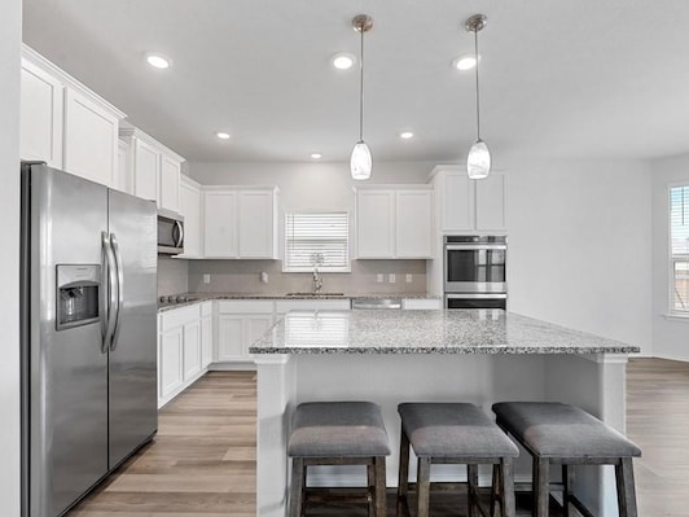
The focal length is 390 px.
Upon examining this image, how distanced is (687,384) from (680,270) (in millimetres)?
1766

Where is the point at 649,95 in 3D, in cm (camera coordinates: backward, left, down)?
(-336, -260, -139)

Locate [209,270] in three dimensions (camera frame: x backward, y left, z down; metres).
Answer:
(-5.31, 1.85, 0.16)

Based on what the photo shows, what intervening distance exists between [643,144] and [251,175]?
4.89 m

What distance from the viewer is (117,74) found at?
2.92 meters

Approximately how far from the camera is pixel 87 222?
2066 mm

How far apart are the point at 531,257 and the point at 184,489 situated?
485 centimetres

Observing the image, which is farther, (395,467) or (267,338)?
(395,467)

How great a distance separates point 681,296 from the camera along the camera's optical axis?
5.14 m

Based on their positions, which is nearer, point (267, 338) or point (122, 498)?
point (267, 338)

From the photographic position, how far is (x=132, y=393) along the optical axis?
2.50 m

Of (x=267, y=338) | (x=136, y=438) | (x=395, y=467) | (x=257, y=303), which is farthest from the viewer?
(x=257, y=303)

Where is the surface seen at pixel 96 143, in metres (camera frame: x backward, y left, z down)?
(-2.54, 1.62, -0.75)

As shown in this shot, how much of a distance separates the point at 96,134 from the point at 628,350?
125 inches

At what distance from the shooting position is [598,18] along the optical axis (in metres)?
2.30

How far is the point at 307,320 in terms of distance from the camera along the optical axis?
89.9 inches

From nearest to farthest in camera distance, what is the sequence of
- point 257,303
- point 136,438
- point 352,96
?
point 136,438 → point 352,96 → point 257,303

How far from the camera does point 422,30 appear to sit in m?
2.39

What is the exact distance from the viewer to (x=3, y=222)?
167cm

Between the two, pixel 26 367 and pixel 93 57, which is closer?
pixel 26 367

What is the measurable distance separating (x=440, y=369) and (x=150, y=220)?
7.08 feet

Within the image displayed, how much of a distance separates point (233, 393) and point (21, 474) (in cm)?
220

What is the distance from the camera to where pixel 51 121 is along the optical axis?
2165mm
